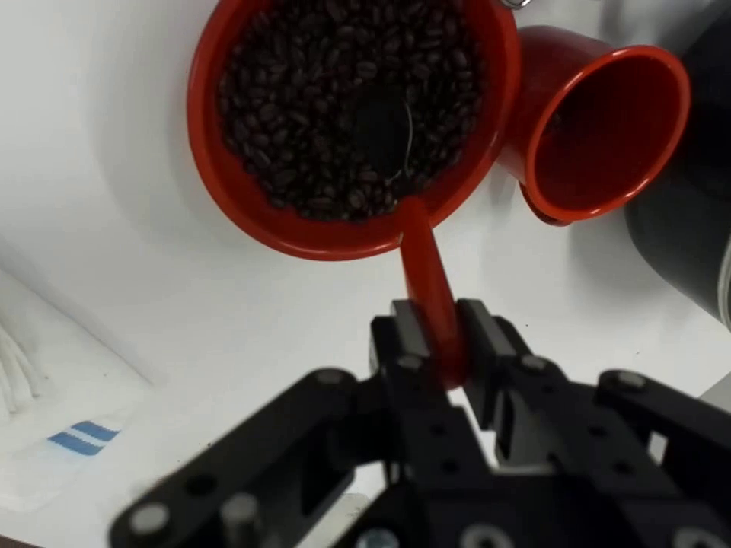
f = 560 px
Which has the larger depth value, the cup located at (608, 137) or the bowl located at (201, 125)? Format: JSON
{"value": "cup"}
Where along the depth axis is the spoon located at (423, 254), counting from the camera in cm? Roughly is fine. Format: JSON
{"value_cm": 18}
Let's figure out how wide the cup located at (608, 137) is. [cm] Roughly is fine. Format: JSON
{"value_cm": 9}
